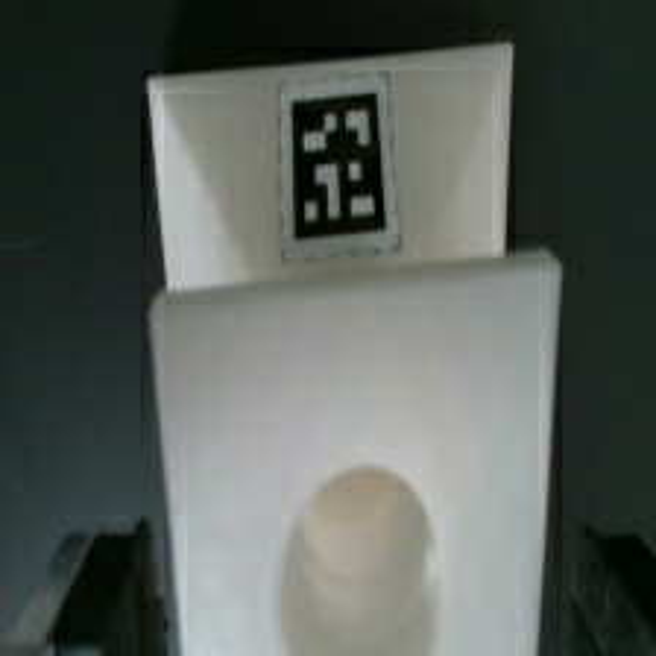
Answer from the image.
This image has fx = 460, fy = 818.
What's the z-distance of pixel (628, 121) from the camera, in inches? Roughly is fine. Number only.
5
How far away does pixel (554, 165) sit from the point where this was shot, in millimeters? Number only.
126
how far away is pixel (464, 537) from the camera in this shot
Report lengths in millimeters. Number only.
72
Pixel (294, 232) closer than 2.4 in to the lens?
Nope
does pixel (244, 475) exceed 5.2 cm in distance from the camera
Yep
